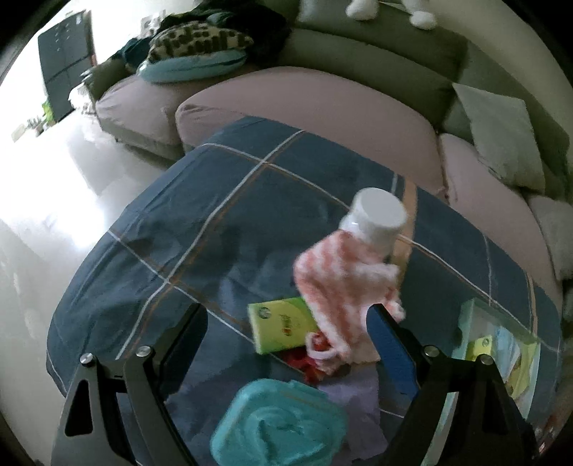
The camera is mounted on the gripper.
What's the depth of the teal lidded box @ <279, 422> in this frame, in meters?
It's roughly 0.103 meters from the lens.
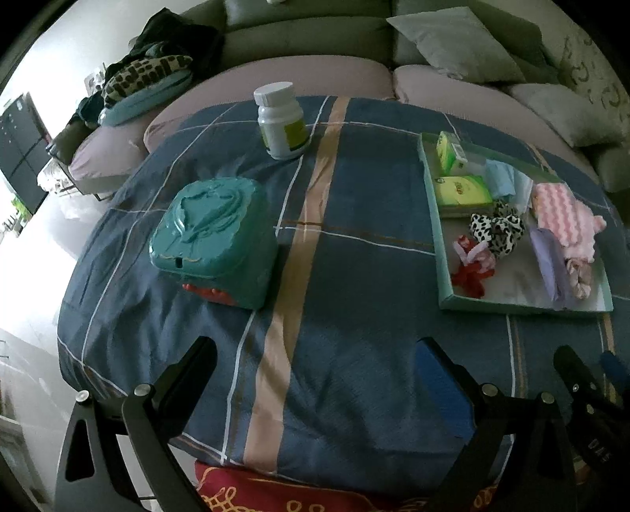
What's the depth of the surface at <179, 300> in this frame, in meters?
It's roughly 0.204 meters from the lens.
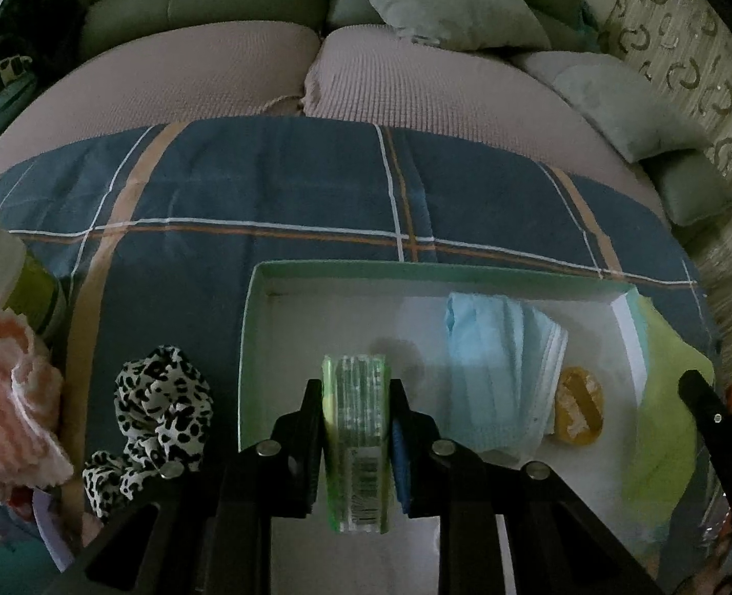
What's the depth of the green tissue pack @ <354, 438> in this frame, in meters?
It's roughly 0.091 meters from the lens.
